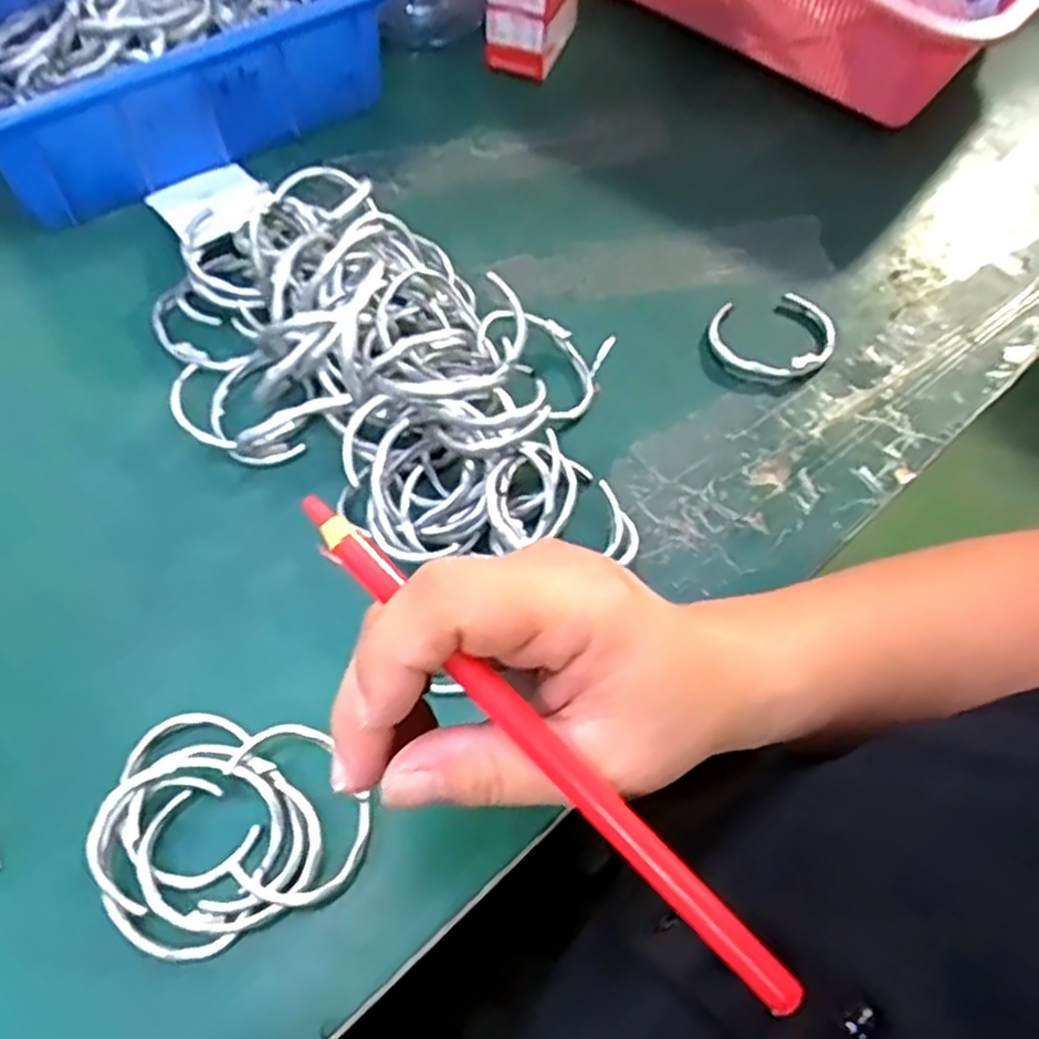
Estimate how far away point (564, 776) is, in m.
0.194
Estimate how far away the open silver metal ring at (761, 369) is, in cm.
43.3
